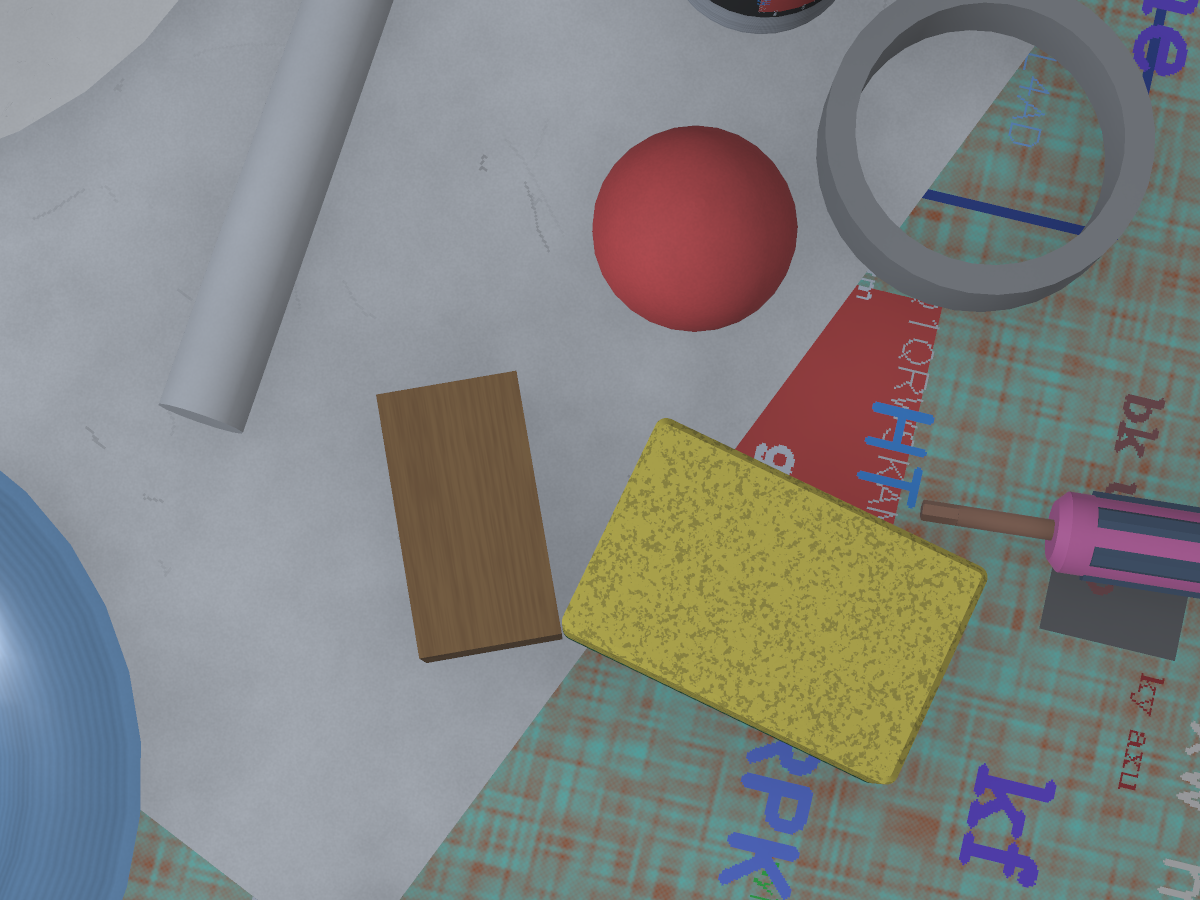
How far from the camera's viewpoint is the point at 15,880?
1.978 ft

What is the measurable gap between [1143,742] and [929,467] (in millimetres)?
98

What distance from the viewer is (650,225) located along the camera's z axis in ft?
1.922

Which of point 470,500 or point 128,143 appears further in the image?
point 128,143

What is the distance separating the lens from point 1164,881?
0.616m

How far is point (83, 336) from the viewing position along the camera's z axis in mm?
634

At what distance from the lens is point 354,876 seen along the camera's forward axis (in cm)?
61.4

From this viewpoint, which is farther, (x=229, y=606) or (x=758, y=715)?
(x=229, y=606)

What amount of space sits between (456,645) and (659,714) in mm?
66

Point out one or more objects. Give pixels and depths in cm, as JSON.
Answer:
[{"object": "block", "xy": [468, 517], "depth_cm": 59.9}]

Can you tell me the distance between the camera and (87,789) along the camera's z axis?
603 mm

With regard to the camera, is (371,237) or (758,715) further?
(371,237)

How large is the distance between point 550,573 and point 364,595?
2.39 inches

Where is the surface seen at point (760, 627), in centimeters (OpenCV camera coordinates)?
(4.3, 4.7, 58.8)

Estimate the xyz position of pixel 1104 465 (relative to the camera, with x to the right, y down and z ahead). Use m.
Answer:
(0.145, 0.004, 0.632)

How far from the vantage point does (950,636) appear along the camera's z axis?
588 mm

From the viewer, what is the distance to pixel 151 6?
63.4 cm

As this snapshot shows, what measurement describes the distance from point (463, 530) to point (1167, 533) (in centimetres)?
19.3
